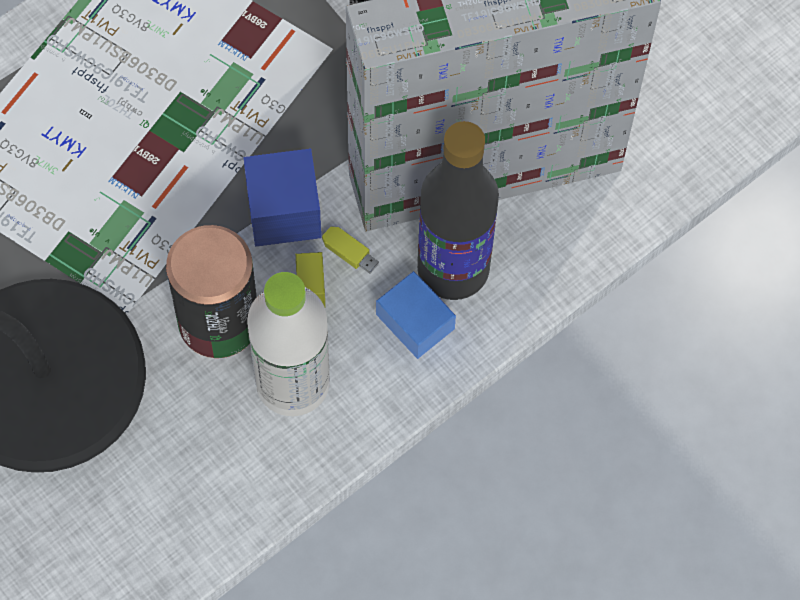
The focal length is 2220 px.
1. please estimate depth for the block at (311, 272)
Approx. 180 cm
2. how far away is the bottle at (289, 346) from the camera in this shot
Approx. 166 cm
3. What's the range from the camera to the spot at (81, 497)?
Approx. 175 cm
4. Range to the spot at (400, 113)?
Approx. 167 cm
5. The block at (311, 272) and the bottle at (289, 346): distance?
Approx. 15 cm
6. Where along the depth axis is the box at (496, 79), counting from the camera?
Approx. 166 cm
7. If I drew a straight line from the spot at (745, 444) to the box at (496, 79), how long would it be?
Approx. 90 cm
8. What's the range from the camera to the spot at (13, 429)?
Approx. 176 cm
